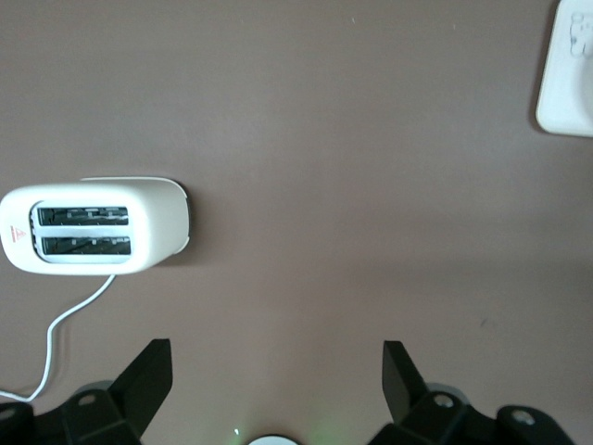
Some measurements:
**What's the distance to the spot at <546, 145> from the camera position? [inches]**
23.5 in, roughly.

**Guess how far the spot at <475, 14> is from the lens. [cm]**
Maybe 56.9 cm.

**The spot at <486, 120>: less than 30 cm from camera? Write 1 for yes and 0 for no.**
0

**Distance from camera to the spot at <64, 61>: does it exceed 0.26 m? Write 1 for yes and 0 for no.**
1

